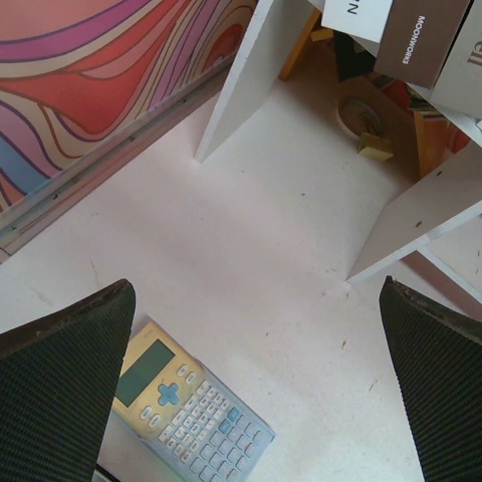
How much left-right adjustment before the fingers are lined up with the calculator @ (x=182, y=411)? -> Measured left/right from the fingertips, the calculator @ (x=182, y=411) sits 3 in left.
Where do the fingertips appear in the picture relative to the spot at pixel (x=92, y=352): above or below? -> The fingertips appear above the spot at pixel (x=92, y=352) in the picture.
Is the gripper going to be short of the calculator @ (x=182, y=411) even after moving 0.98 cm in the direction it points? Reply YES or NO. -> YES
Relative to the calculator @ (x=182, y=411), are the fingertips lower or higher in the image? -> The fingertips are higher in the image.
